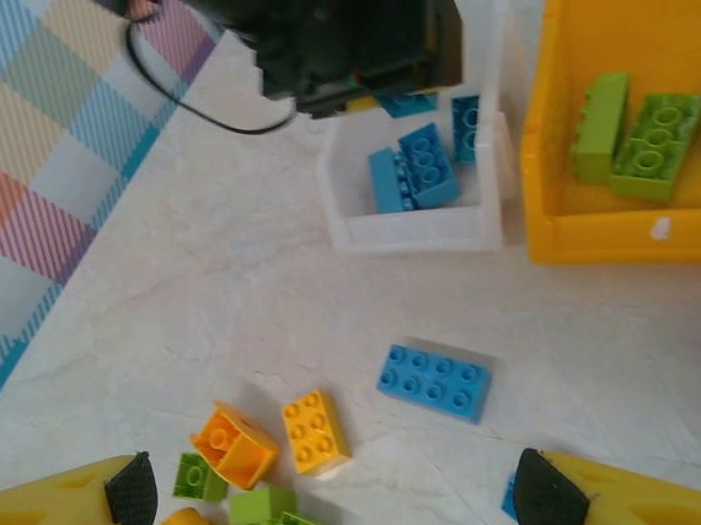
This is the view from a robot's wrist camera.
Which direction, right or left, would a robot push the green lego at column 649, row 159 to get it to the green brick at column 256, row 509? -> left
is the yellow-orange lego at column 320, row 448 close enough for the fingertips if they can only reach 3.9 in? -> no
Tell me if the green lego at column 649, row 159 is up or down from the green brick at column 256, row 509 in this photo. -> up
